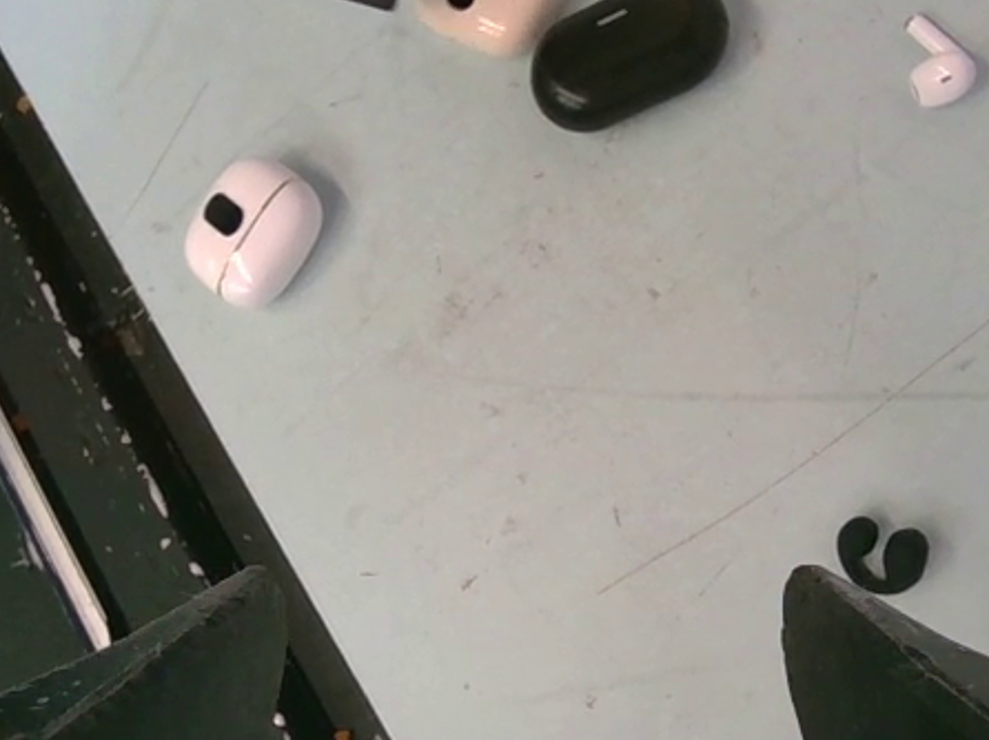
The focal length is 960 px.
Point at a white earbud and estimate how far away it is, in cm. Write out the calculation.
Location: (945, 72)
Edges: (941, 30), (945, 106)
Size in the image = √((945 − 941)² + (106 − 30)²) = 76 px
Actual size ≈ 2.4 cm
Distance from the camera = focal length × actual size ÷ size in the image = 960 × 2.4 ÷ 76 = 30.3 cm
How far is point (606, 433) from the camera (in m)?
0.33
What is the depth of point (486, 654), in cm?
33.4
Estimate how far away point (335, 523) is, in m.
0.35
